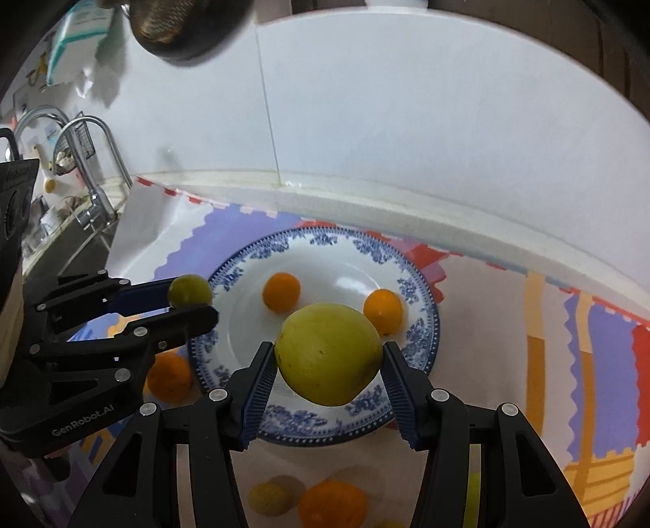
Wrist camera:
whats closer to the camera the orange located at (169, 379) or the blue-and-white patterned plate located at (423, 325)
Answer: The orange
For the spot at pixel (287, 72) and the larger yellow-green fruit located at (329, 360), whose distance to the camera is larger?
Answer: The spot at pixel (287, 72)
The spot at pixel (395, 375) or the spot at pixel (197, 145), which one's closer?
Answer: The spot at pixel (395, 375)
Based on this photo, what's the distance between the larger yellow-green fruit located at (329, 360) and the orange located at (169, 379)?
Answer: 0.14 m
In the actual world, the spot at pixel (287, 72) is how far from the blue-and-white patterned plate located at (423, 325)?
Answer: 0.27 m
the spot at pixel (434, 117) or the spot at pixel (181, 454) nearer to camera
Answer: The spot at pixel (181, 454)
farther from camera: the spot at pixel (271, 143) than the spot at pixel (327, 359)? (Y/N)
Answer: Y
